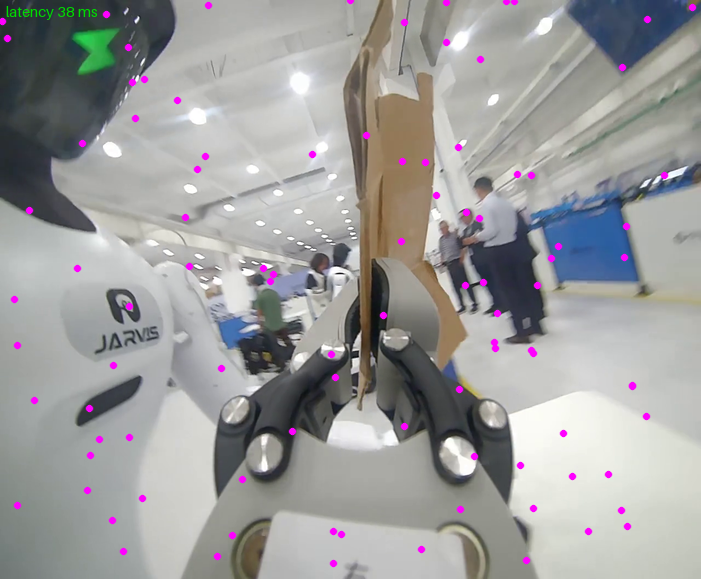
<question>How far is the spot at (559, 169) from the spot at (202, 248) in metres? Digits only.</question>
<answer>7.42</answer>
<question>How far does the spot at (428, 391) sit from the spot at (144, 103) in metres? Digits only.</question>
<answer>5.31</answer>
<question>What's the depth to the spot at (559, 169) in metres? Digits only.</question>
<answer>4.75</answer>
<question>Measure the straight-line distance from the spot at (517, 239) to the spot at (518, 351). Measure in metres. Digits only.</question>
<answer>1.20</answer>
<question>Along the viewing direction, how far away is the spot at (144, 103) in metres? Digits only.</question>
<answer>3.53</answer>
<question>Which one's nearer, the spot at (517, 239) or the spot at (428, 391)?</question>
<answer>spot at (428, 391)</answer>
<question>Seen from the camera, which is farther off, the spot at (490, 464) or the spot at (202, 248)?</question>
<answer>spot at (202, 248)</answer>
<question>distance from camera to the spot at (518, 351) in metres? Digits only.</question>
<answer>2.65</answer>
